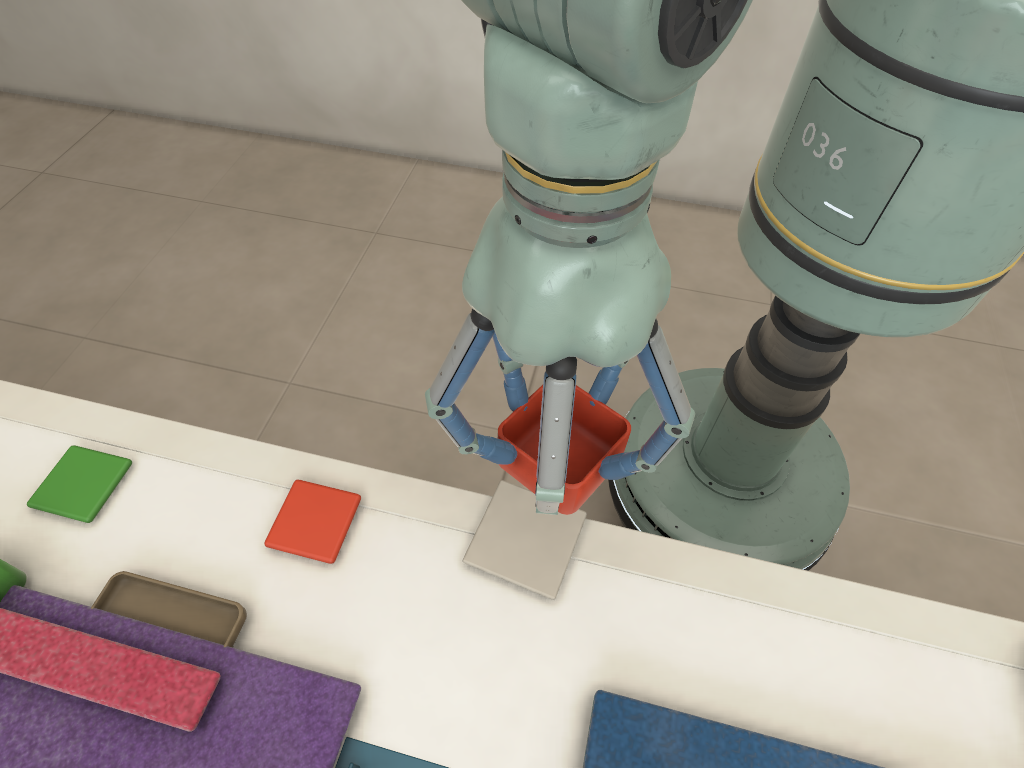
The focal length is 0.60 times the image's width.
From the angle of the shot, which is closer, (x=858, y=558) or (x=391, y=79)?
(x=858, y=558)

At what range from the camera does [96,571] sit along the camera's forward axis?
53.5cm

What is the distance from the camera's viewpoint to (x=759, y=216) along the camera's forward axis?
0.719m

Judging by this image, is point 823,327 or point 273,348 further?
point 273,348

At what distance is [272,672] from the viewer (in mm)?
474

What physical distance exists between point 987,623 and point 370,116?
210.9 cm

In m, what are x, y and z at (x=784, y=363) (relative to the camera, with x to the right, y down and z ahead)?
(0.389, -0.029, 0.898)

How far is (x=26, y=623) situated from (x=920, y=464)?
1677 millimetres

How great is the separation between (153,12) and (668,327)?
1892 mm

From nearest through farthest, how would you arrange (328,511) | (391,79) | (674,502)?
(328,511) → (674,502) → (391,79)

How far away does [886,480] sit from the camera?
4.807ft

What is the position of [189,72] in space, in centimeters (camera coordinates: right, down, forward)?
(-109.8, -106.1, 214.2)

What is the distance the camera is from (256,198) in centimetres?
205.4

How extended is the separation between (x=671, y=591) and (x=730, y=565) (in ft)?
0.190

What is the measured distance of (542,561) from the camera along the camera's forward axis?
0.536 meters

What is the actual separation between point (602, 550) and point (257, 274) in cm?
161.0

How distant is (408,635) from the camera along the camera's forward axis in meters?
0.506

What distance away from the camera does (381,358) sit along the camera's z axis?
5.467 feet

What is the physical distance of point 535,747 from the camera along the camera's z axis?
1.511 ft

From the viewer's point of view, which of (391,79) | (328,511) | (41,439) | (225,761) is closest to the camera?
(225,761)

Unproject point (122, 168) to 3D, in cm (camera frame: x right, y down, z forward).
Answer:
(-132.7, -73.4, 214.3)

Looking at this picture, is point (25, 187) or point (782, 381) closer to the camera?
point (782, 381)

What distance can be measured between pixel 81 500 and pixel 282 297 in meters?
1.306
